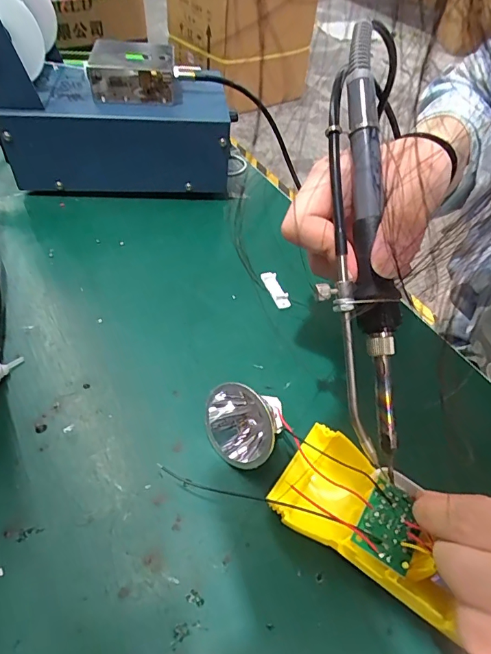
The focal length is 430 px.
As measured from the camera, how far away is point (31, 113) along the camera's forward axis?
32.4 cm

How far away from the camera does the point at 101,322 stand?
0.286 meters

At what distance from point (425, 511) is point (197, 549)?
10.3 cm

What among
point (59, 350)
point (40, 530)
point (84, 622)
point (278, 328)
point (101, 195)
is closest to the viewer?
point (84, 622)

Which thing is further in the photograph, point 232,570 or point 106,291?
point 106,291

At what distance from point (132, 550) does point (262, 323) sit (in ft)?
0.522

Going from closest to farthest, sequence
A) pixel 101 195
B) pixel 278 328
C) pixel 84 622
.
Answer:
pixel 84 622, pixel 278 328, pixel 101 195

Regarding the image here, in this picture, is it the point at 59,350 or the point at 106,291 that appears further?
the point at 106,291

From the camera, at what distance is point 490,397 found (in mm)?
297

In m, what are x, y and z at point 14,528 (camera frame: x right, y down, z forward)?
(-0.107, 0.093, 0.201)

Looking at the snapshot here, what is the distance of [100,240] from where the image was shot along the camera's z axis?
1.113 feet

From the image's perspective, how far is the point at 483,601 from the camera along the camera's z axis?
5.61 inches

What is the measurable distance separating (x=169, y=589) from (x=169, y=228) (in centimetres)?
26.8

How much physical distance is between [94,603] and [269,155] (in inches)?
84.94

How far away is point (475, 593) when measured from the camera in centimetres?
14.5

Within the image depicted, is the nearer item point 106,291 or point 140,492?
point 140,492

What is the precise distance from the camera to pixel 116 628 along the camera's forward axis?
0.179 m

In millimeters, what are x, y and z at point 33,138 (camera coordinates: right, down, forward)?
(-167, -149, 342)

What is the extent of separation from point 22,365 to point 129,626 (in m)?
0.154

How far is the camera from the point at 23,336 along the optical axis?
273 millimetres

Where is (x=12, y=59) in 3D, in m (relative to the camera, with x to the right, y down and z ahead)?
(-0.158, -0.181, 0.294)

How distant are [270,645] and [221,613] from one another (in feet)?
0.077

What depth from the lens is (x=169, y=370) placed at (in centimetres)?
26.8
